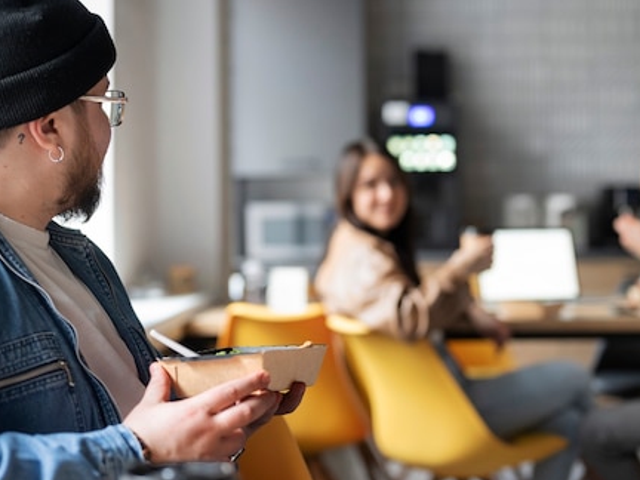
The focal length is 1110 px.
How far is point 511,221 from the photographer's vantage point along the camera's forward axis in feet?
24.7

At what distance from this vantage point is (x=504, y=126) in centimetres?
785

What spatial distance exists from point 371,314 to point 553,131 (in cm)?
493

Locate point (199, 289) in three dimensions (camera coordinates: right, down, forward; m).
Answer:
(-0.53, 0.22, 4.88)

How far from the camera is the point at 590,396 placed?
11.9 ft

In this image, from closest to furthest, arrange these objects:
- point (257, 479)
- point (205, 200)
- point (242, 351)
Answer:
point (242, 351), point (257, 479), point (205, 200)

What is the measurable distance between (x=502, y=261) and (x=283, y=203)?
11.2 ft

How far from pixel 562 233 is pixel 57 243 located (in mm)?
3075

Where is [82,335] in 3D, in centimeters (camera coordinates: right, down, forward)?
(-32, 13, 150)

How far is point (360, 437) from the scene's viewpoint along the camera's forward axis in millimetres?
3579

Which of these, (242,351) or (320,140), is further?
(320,140)

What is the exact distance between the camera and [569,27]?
7.84 meters

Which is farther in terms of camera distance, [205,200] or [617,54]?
[617,54]

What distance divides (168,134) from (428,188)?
2.88m

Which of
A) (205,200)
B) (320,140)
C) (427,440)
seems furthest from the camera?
(320,140)

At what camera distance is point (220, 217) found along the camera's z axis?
15.9 feet

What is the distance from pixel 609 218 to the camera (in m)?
7.53

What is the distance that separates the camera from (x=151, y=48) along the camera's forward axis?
187 inches

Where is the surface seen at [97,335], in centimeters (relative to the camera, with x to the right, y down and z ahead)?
(-30, 13, 153)

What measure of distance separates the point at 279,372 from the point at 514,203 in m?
6.39

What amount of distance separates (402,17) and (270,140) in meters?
1.43

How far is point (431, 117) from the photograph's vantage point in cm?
734

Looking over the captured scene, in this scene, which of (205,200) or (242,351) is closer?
(242,351)
